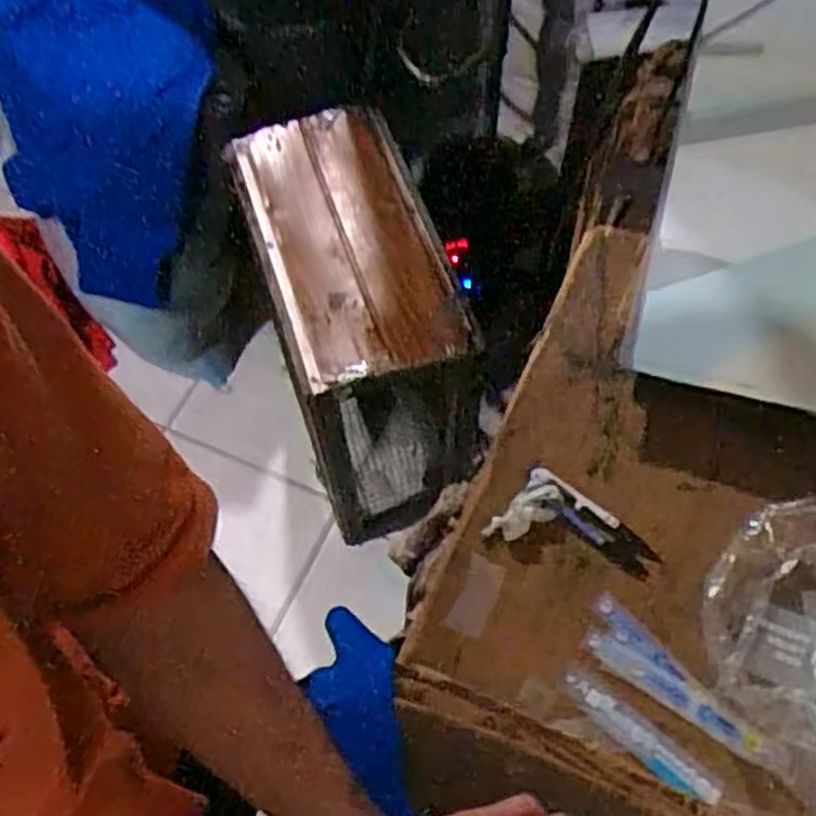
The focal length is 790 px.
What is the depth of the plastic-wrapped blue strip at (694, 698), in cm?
59.4
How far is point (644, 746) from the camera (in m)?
0.581
